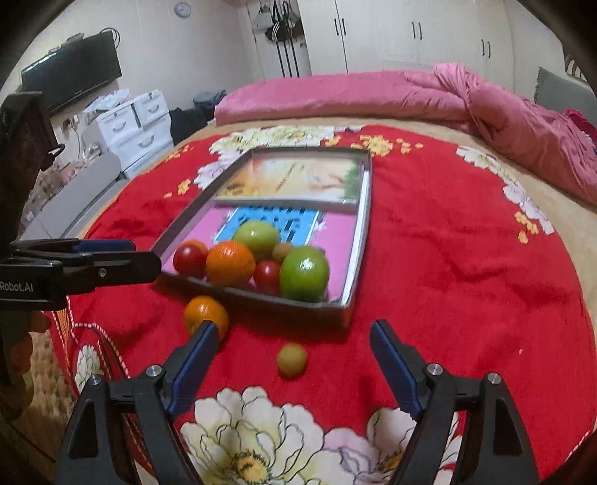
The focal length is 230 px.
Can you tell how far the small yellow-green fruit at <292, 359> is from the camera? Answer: 15.2 cm
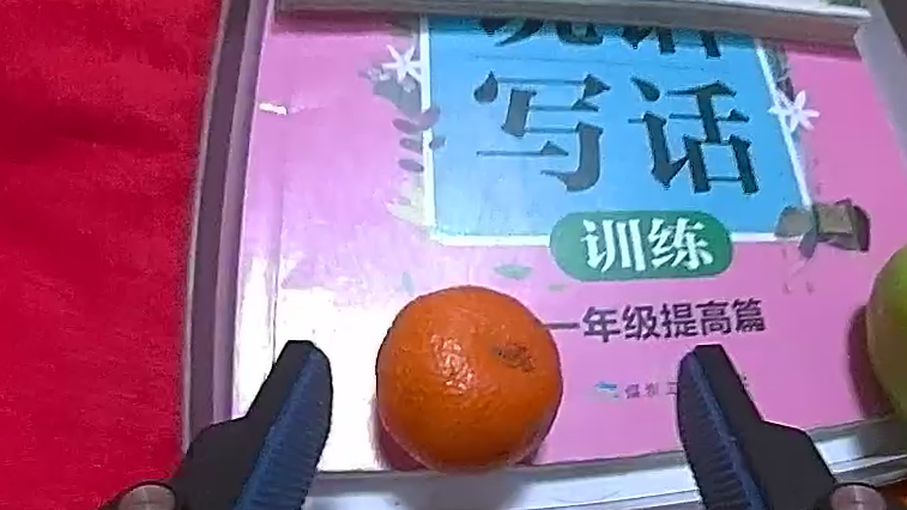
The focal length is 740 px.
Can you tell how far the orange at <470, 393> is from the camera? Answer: 13.6 cm
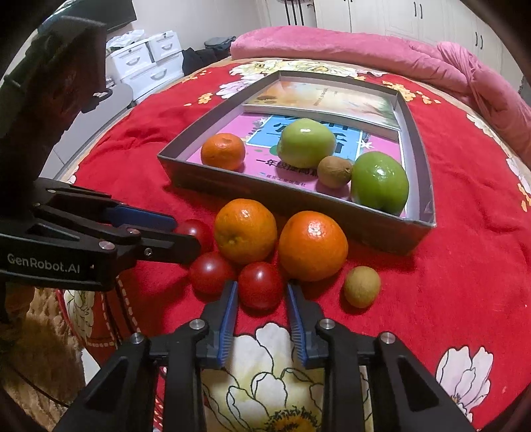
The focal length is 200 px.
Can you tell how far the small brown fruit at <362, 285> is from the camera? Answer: 9.9 cm
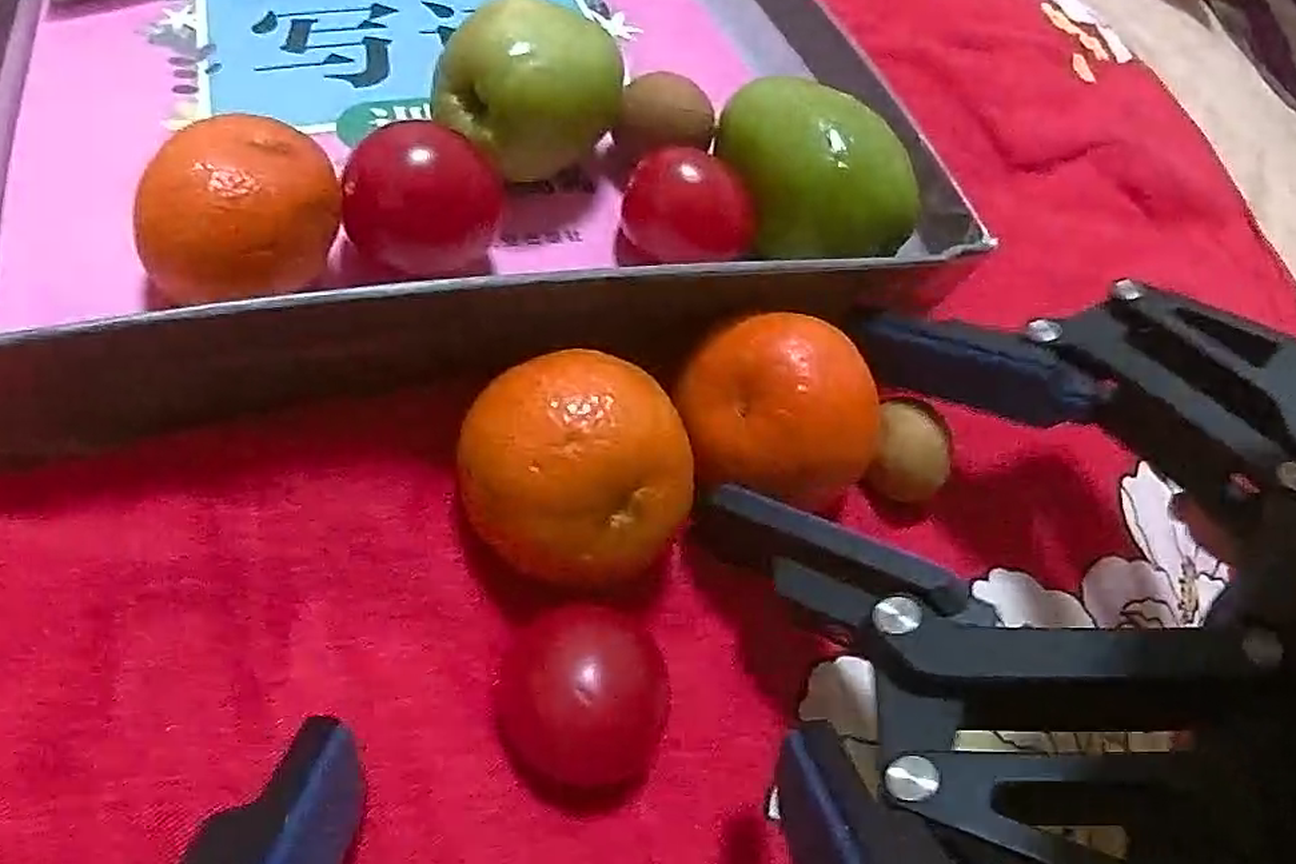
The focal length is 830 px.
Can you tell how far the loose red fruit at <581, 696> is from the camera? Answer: 12.9 cm
